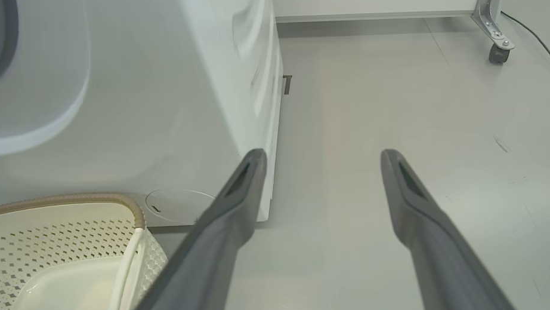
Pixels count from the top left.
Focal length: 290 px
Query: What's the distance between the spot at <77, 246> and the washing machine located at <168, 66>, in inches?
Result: approx. 14.1 in
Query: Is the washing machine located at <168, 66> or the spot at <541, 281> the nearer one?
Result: the washing machine located at <168, 66>
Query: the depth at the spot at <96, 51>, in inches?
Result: approx. 10.1 in
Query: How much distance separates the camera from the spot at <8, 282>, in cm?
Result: approx. 45.4 cm
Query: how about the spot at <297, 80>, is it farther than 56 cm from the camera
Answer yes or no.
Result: yes
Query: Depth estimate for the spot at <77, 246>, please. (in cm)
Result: approx. 46.8 cm
